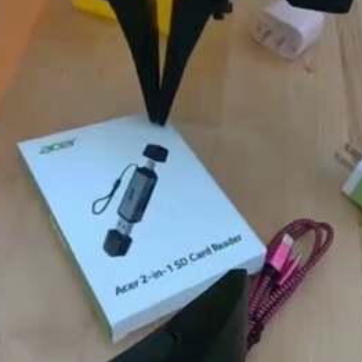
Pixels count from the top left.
1. In this picture, how far from the camera is the pink block near (289,26)? Roughly is fine.
13 in
2. Depth order question: does the spot at pixel (68,354) come after the spot at pixel (242,296) going away from the camera? Yes or no?
yes
3. I need to know which of the spot at pixel (290,216) and the spot at pixel (266,2) is farther from the camera.
the spot at pixel (266,2)
4. hey which is further back, the spot at pixel (176,18) or the spot at pixel (112,286)
the spot at pixel (176,18)
5. Judging from the image, how far is the spot at pixel (68,354) from the pink block near (289,26)? Roughly is fine.
11 in
6. i need the depth for the spot at pixel (293,244)
Roughly is fine.
10 in
